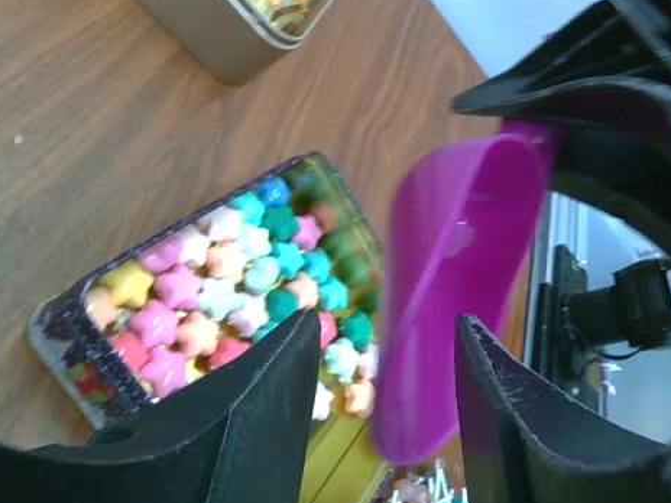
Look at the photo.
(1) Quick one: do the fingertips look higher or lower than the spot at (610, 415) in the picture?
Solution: higher
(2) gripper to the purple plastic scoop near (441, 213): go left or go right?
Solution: right
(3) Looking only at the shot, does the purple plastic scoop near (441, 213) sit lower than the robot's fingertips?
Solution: no
